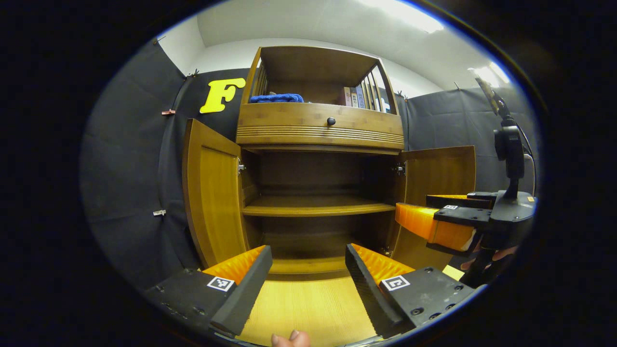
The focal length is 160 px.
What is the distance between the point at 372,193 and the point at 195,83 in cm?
143.5

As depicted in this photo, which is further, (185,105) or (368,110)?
(185,105)

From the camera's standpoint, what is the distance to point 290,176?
0.783 meters

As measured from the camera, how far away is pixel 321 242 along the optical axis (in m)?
0.734

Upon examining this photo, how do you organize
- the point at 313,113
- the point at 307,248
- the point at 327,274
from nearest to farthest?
the point at 313,113
the point at 327,274
the point at 307,248

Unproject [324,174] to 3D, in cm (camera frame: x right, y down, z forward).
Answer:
(8.5, -0.5, 78.7)

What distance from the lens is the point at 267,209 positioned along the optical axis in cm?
46.3

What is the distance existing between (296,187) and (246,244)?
42.8 cm

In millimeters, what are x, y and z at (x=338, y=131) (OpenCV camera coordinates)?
(94, -152, 444)

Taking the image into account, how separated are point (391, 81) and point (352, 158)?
1114 mm

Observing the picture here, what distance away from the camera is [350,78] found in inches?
28.86

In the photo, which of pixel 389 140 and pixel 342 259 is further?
pixel 342 259

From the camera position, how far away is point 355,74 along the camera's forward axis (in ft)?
2.252

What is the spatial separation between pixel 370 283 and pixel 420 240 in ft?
1.392

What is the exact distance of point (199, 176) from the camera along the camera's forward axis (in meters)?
0.183

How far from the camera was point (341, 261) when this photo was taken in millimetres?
550

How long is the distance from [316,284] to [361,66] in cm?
119.8

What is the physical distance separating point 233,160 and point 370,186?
0.593 m

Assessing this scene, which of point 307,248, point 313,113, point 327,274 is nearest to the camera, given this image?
point 313,113

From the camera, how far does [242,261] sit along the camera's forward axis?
10.2 centimetres

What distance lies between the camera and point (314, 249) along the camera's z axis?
26.15 inches

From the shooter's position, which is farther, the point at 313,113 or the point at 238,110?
the point at 238,110

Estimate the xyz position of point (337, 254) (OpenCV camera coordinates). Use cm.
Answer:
(13.6, 40.7, 60.5)
